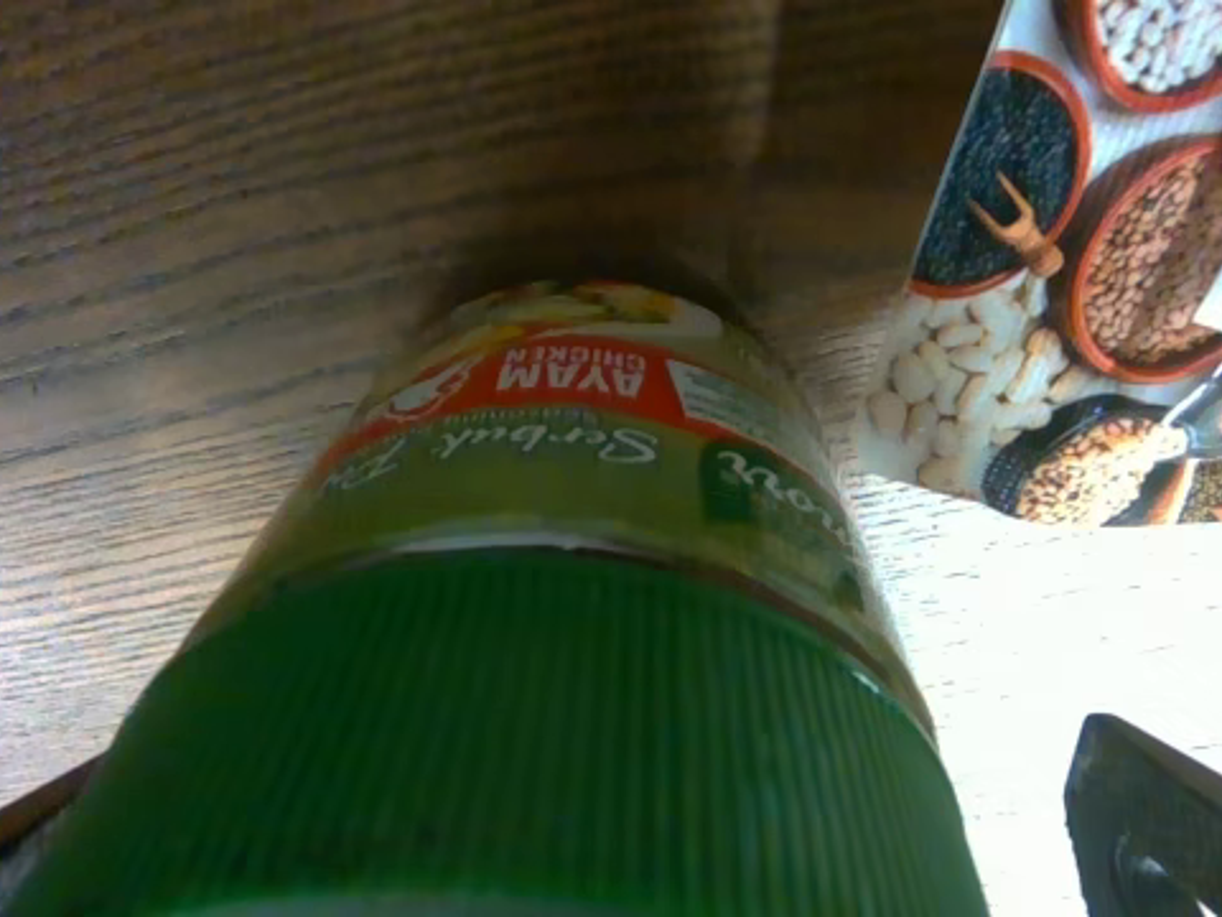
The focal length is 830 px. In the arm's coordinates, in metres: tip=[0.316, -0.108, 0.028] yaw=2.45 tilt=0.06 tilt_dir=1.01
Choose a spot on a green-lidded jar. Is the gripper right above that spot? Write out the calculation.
Green-lidded jar: at (533, 696)
Going straight down, the gripper lands at: (645, 561)
Error right in the image ≈ -0.005 m
Error up in the image ≈ 0.044 m, after correcting for the viewing angle (in raw pixels, the point is below the landing spot)
Image right, in the arm's axes = (cos(yaw), sin(yaw)) = (cos(2.45), sin(2.45)) = (-0.770, 0.638)
Image up, in the arm's axes = (-sin(yaw), cos(yaw)) = (-0.638, -0.770)
Move = error right * image right + error up * image up = -0.005 * (-0.770, 0.638) + 0.044 * (-0.638, -0.770) = (-0.024, -0.037) m
Goal = tip + move = (0.316, -0.108) + (-0.024, -0.037) = (0.292, -0.145) m
Distance to move = sqrt((-0.024)^2 + (-0.037)^2) = 0.044 m
Lined up (within 0.02 m)? 0.044 >= 0.02, so no
